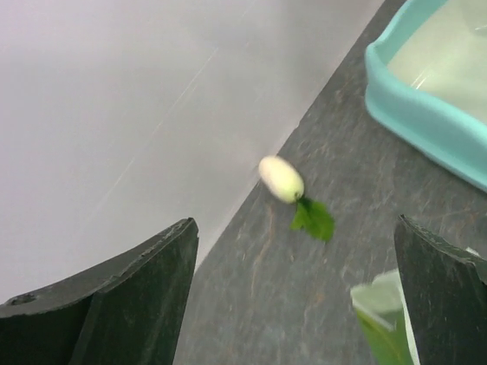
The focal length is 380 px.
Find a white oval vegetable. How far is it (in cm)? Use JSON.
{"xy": [277, 172], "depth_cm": 69.2}
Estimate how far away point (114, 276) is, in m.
0.09
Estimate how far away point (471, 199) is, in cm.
53.8
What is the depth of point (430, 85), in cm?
65.8
